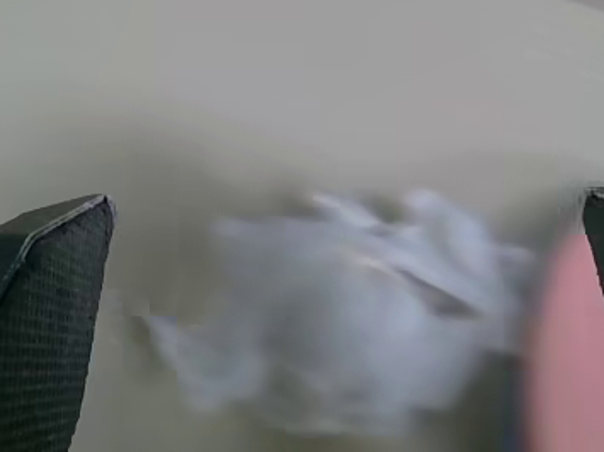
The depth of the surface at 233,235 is 6.9 inches.
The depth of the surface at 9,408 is 2.6 inches.
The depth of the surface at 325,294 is 6.2 inches.
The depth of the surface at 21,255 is 2.8 inches.
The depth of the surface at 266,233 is 7.0 inches.
